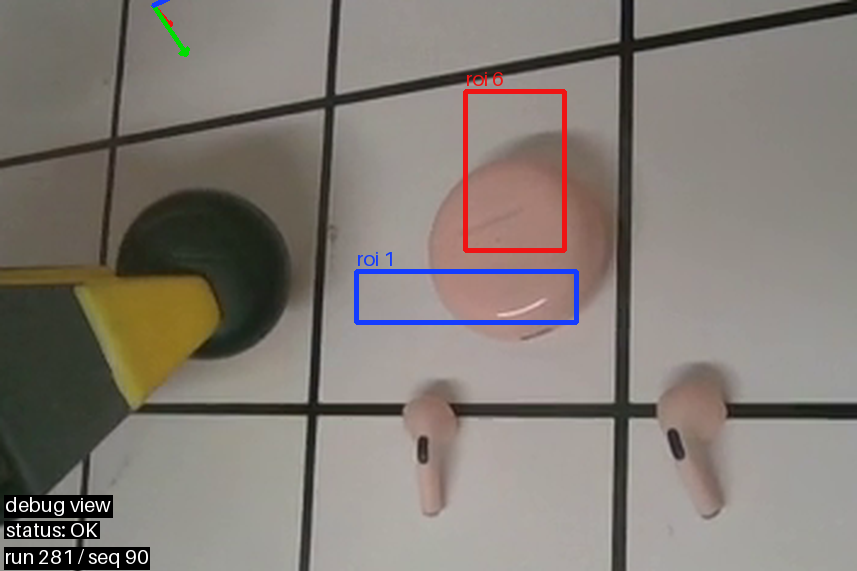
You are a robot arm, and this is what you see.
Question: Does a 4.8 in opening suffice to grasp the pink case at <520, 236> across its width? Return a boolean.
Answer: true

